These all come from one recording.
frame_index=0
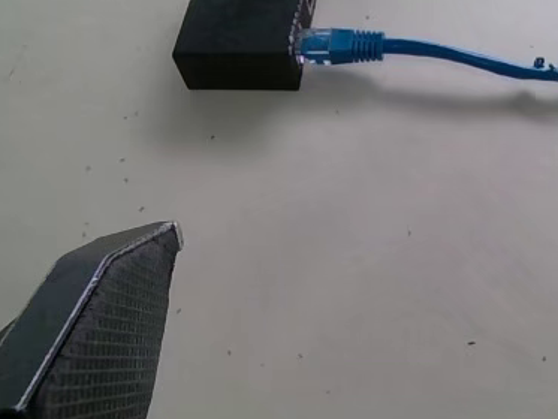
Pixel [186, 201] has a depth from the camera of 20.6 centimeters.
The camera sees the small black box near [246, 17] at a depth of 22.2 centimeters.
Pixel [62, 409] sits 6.3 centimeters from the camera.
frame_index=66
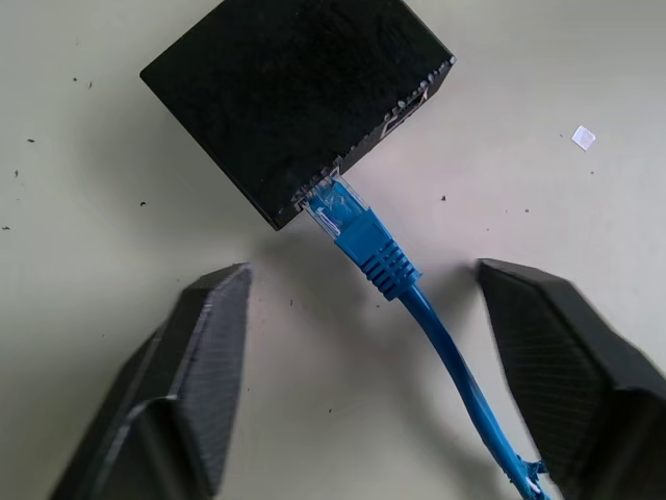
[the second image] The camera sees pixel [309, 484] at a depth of 9.8 centimeters.
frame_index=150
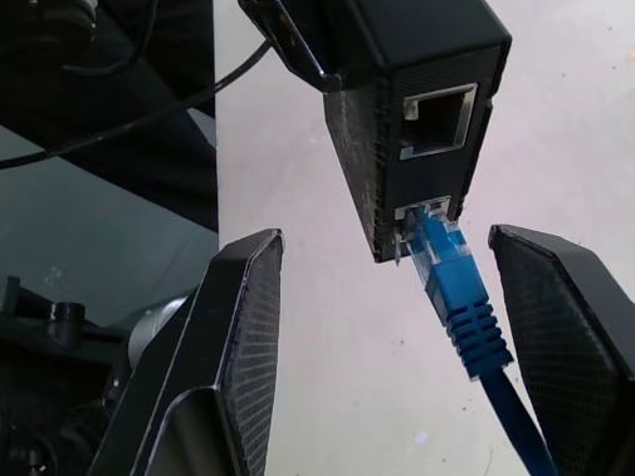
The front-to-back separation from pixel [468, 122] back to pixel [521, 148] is 16.6 centimeters.
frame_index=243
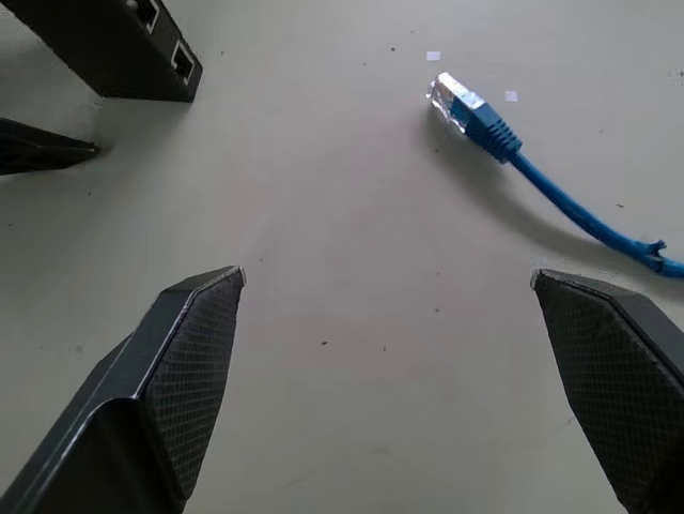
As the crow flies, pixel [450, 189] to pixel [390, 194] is 2.3 centimeters.
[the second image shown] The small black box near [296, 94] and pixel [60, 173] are 6.6 centimeters apart.
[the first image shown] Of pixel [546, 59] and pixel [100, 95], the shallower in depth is pixel [546, 59].
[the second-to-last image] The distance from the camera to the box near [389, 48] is 7.2 centimeters.
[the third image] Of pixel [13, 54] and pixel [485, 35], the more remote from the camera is pixel [13, 54].
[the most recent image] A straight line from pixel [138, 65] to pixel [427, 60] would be 12.4 centimeters long.
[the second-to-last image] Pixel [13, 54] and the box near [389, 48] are 23.3 centimeters apart.
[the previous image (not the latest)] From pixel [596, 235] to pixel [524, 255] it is 14.9 centimeters.
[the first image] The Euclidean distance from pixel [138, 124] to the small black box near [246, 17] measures 5.7 centimeters.
